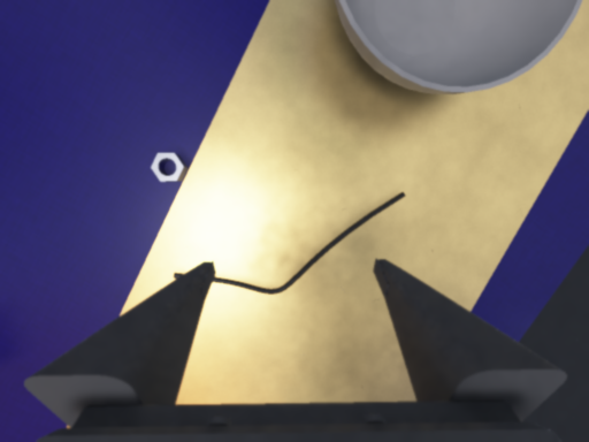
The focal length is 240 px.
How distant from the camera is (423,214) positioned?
0.647 feet

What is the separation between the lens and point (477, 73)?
0.16 metres

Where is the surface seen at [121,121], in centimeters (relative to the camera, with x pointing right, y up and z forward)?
(-12.5, 7.2, 17.4)

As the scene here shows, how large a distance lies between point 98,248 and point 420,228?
0.829 feet

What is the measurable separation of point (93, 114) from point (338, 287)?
223mm

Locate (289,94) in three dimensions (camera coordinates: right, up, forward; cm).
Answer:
(-0.4, 9.3, 17.9)

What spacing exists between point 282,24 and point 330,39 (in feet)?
0.12

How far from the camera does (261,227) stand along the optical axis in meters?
0.19

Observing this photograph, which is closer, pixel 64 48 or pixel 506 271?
pixel 64 48

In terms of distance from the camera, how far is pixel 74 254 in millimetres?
181

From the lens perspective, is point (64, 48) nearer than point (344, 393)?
Yes

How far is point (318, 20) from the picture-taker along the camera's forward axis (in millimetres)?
174

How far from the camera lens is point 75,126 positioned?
6.75 inches

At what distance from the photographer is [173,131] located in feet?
0.58

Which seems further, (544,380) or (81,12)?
(81,12)

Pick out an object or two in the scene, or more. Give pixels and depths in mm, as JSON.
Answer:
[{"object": "nut", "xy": [162, 162], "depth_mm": 174}]

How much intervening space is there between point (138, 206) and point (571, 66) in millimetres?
357

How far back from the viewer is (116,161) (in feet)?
0.58
